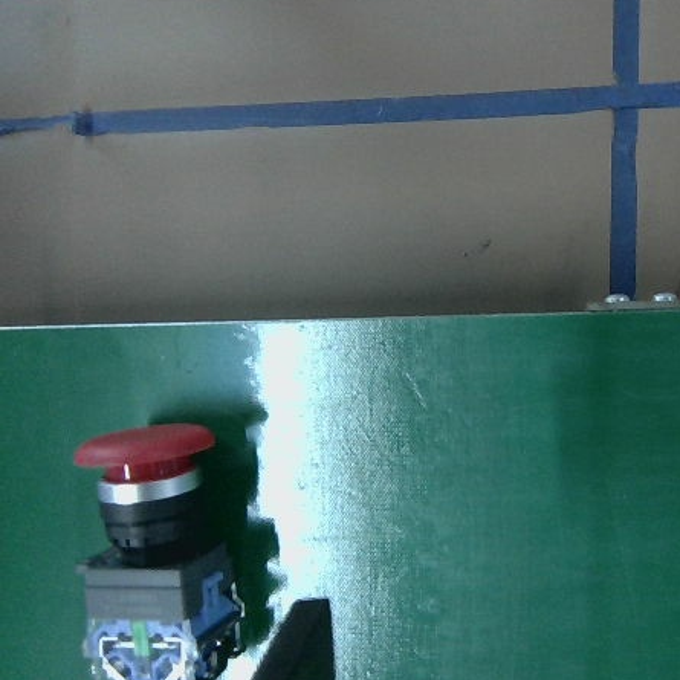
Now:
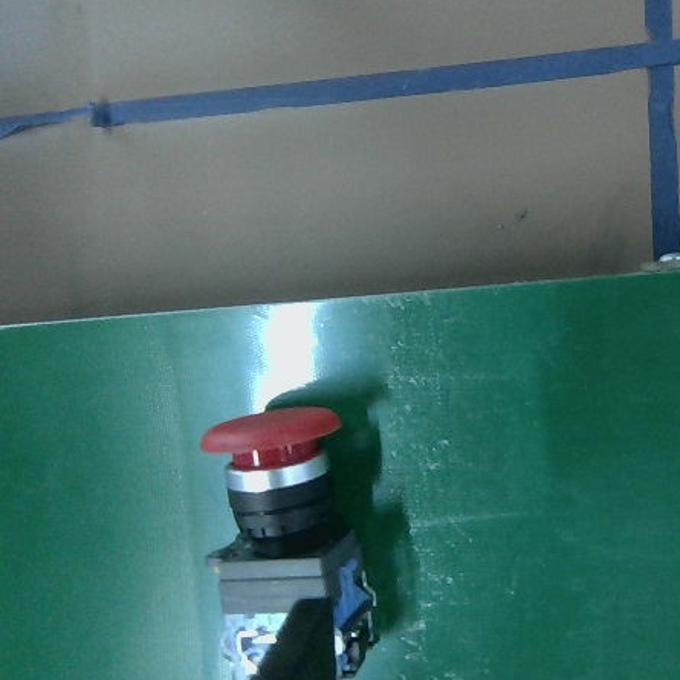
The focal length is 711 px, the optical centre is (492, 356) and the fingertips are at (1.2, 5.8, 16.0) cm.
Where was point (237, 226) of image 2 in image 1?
[209, 241]
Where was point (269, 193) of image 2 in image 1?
[242, 210]
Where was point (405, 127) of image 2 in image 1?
[378, 153]
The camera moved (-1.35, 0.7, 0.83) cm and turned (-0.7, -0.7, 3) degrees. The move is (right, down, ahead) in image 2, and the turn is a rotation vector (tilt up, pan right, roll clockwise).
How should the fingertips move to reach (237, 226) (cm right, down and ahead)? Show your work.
Match in image 1: (209, 241)
Lens distortion: small
Without the rotation = (209, 241) rotated by (0.7, 0.7, -3) degrees = (213, 247)
Shift in x = 213 − 237 = -24 px
Pixels from centre = 213 − 492 = -279 px
Depth = (focal length × move right − pixels from centre × move ahead) / shift = (711 × (-1.35) − (-279) × 0.83) / (-24) = (-959.85 − (-231.57)) / (-24) = -728.28 / (-24) = 30.3 cm
Right of the camera = (x − centre x) × depth / focal length = (237 − 492) × 30.3 / 711 = -10.9 cm
Down from the camera = (y − centre y) × depth / focal length = (226 − 356) × 30.3 / 711 = -5.5 cm
From the fingertips = (right, down, depth) − fingertips = (-10.9, -5.5, 30.3) − (1.2, 5.8, 16.0) = (-12.1, -11.3, 14.3) cm
Between the fingers? no
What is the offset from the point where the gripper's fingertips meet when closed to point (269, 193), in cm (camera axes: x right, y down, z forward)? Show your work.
Match in image 1: (242, 210)
Lens distortion: small
Without the rotation = (242, 210) rotated by (0.7, 0.7, -3) degrees = (244, 215)
Shift in x = 244 − 269 = -25 px
Pixels from centre = 244 − 492 = -248 px
Depth = (focal length × move right − pixels from centre × move ahead) / shift = (711 × (-1.35) − (-248) × 0.83) / (-25) = (-959.85 − (-205.84)) / (-25) = -754.01 / (-25) = 30.2 cm
Right of the camera = (x − centre x) × depth / focal length = (269 − 492) × 30.2 / 711 = -9.5 cm
Down from the camera = (y − centre y) × depth / focal length = (193 − 356) × 30.2 / 711 = -6.9 cm
From the fingertips = (right, down, depth) − fingertips = (-9.5, -6.9, 30.2) − (1.2, 5.8, 16.0) = (-10.7, -12.7, 14.2) cm
Between the fingers? no
